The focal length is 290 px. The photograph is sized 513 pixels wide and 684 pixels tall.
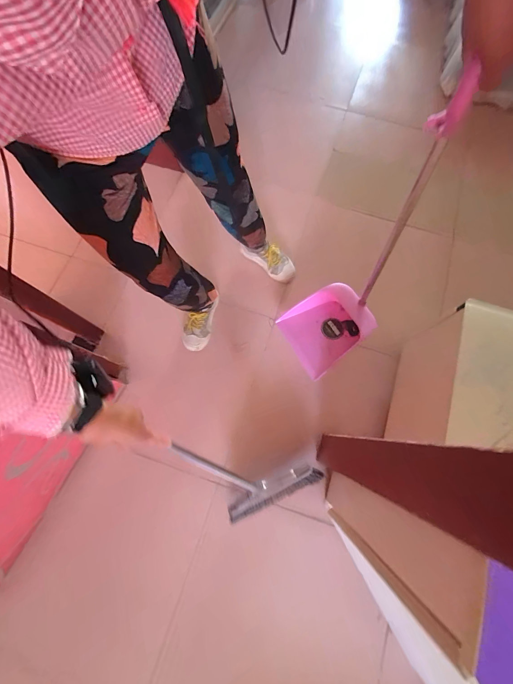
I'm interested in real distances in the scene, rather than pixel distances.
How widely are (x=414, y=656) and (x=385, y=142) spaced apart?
2.050m

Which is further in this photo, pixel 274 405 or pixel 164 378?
pixel 164 378

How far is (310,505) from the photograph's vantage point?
37.01 inches

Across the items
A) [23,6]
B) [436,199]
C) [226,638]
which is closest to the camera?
[23,6]

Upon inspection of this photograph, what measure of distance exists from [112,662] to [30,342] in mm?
1332

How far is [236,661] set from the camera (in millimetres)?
686

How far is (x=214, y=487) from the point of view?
0.937m

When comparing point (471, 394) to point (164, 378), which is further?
point (164, 378)

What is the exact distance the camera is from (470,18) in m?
0.294

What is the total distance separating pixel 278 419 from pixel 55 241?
1.065 meters

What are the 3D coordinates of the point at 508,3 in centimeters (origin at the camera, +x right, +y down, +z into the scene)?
(24.3, -32.5, 27.0)

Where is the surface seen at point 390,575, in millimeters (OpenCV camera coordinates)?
(219, 380, 472)

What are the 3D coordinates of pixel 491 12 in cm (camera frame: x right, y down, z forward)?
(23.3, -32.7, 27.9)

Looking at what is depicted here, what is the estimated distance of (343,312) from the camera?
3.348ft

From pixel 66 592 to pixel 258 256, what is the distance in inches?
54.34

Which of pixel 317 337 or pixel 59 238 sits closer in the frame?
pixel 317 337

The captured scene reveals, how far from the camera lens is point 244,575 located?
80.2 centimetres

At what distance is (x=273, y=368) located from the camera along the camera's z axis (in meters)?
1.051

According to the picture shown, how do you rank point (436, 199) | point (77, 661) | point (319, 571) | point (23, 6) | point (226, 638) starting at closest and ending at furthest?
1. point (23, 6)
2. point (226, 638)
3. point (319, 571)
4. point (77, 661)
5. point (436, 199)

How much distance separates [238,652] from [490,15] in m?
1.171

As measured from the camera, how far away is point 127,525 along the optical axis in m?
1.262

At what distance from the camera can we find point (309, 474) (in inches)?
34.74

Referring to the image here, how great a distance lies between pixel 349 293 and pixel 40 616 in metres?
1.473
